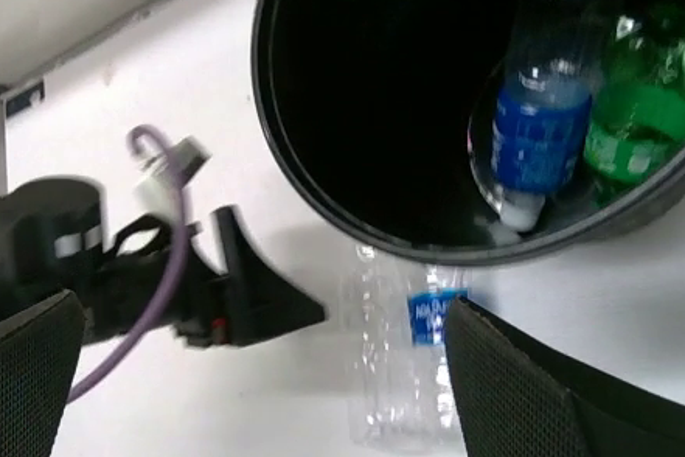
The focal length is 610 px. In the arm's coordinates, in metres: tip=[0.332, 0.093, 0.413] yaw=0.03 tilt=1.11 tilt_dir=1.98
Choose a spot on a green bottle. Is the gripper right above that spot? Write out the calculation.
Green bottle: pixel (662, 58)
Spot straight below the gripper: (589, 298)
Gap right in the image ≈ 0.067 m
Gap up in the image ≈ 0.140 m
Image right, in the arm's axes = (cos(yaw), sin(yaw)) = (cos(0.03), sin(0.03)) = (1.000, 0.030)
Image up, in the arm's axes = (-sin(yaw), cos(yaw)) = (-0.030, 1.000)
Move = gap right × image right + gap up × image up = 0.067 × (1.000, 0.030) + 0.140 × (-0.030, 1.000) = (0.063, 0.142) m
Target = tip + move = (0.332, 0.093) + (0.063, 0.142) = (0.395, 0.235) m
Length of the move = √(0.063² + 0.142²) = 0.155 m
Lined up (within 0.02 m)? 0.155 ≥ 0.02, so no
